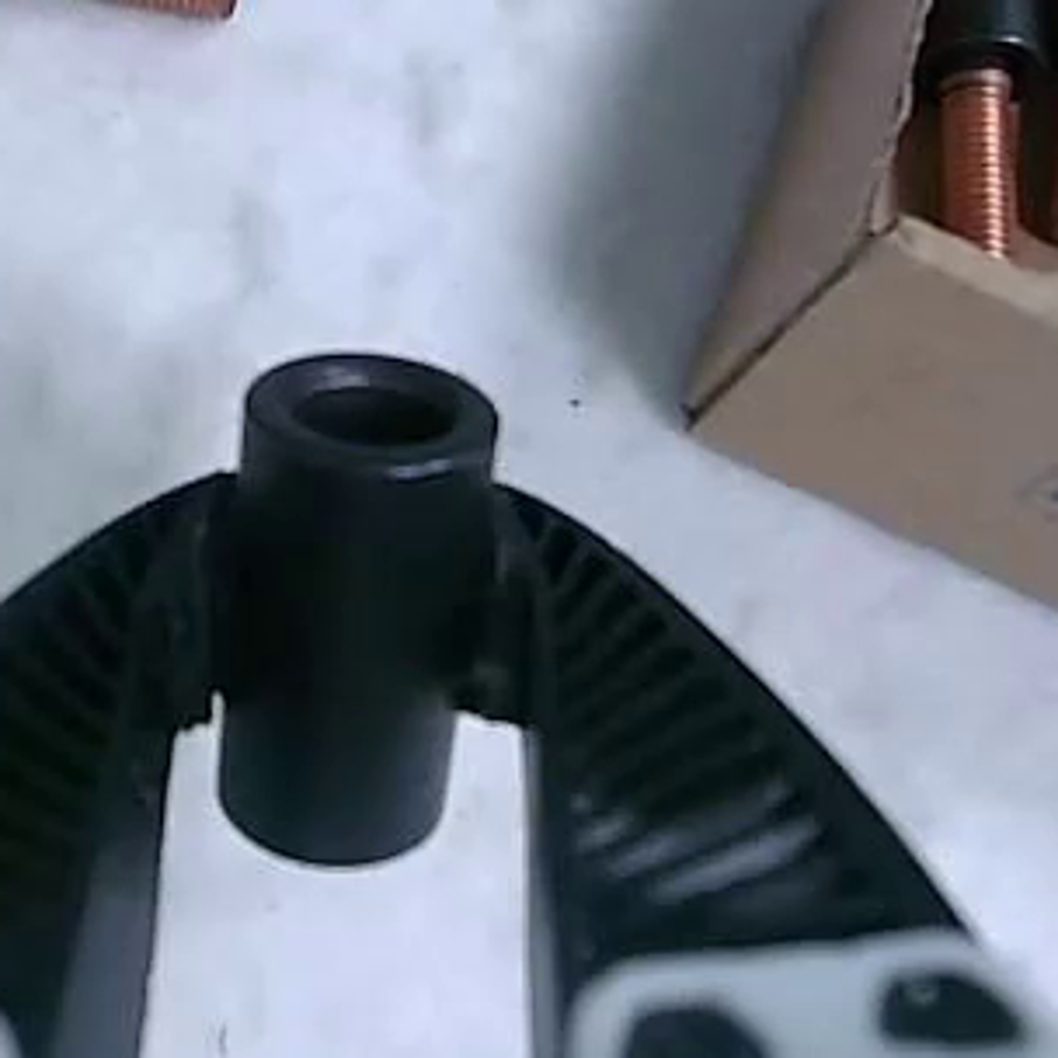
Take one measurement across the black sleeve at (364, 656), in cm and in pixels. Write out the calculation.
True span ≈ 4.1 cm
Opposite edges: (357, 356), (370, 864)
Span in pixels = √((370 − 357)² + (864 − 356)²) = 508 px
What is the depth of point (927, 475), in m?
0.170
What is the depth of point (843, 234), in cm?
15.2
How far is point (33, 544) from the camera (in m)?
0.170
